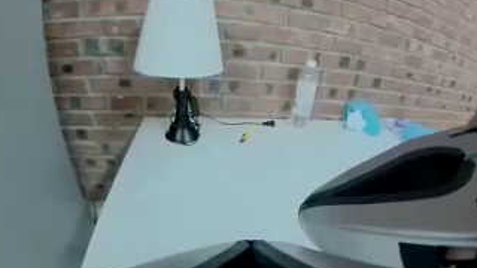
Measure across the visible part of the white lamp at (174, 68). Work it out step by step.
Real size: about 19.4 cm
Edges: (134, 66), (221, 71)
Apparent size = sqrt((221 - 134)^2 + (71 - 66)^2) = 87 px
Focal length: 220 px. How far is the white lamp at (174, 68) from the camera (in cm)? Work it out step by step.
Distance = focal length * real size / apparent size = 220 * 19.4 / 87 = 49.1 cm
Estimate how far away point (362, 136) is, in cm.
76.9
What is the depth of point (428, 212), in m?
0.070
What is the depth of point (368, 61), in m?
0.771
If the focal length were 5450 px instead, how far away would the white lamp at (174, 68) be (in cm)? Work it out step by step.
Distance = focal length * real size / apparent size = 5450 * 19.4 / 87 = 1215.3 cm
